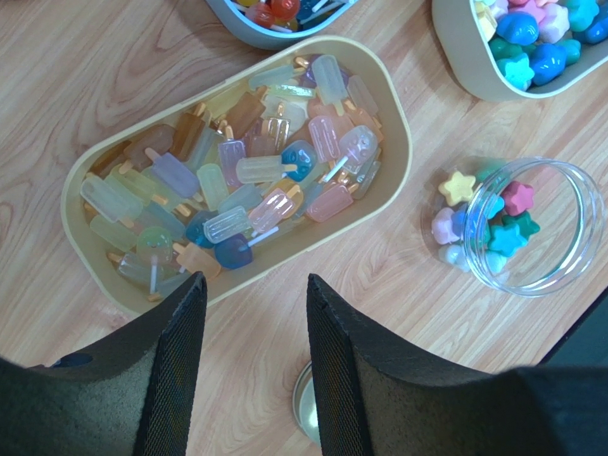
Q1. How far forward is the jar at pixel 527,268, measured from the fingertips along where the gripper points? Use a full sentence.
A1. The axial distance from the jaws to the jar at pixel 527,268 is 10.1 centimetres.

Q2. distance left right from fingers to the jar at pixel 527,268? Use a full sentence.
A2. To be in line with the jar at pixel 527,268, the fingertips should slide 20.7 centimetres right.

